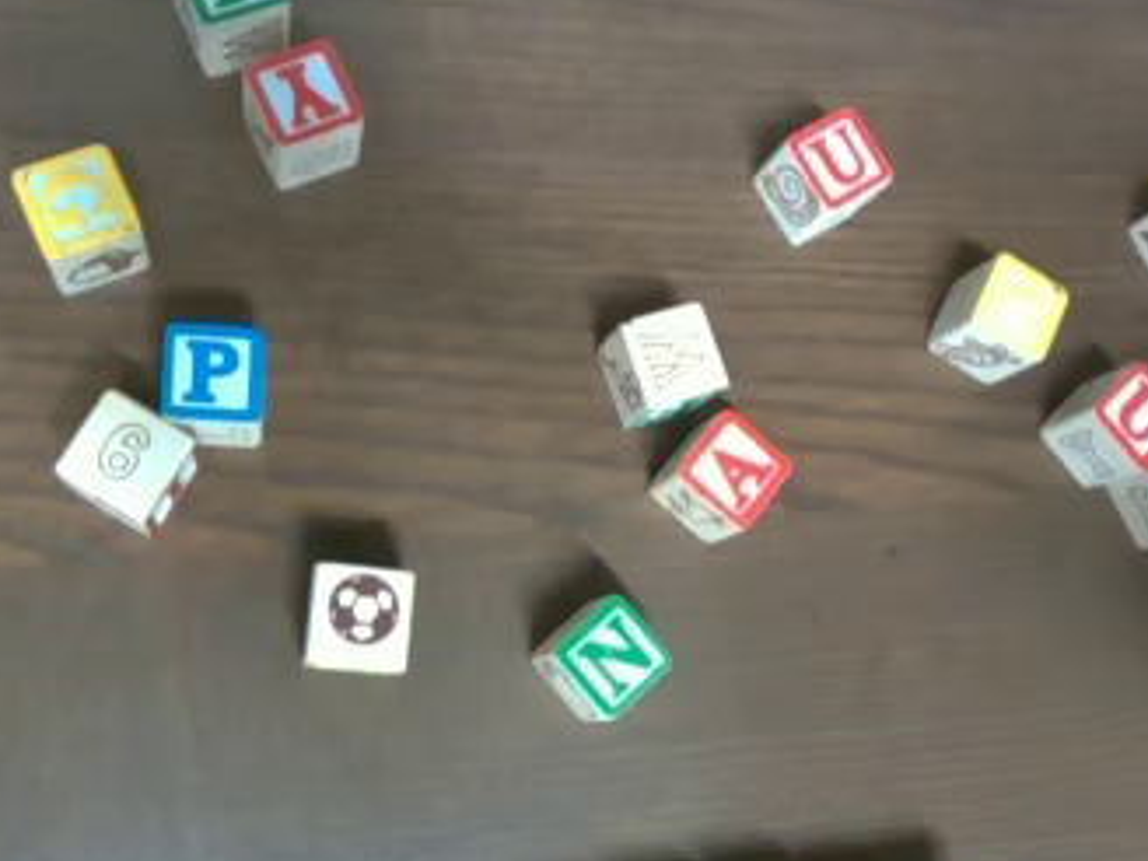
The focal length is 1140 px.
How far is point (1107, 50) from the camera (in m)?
0.456
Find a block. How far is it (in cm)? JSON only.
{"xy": [75, 197], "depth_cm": 33.9}
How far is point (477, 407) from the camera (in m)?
0.387
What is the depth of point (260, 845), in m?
0.356
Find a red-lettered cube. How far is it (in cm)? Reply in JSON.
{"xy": [722, 481], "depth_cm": 36.7}
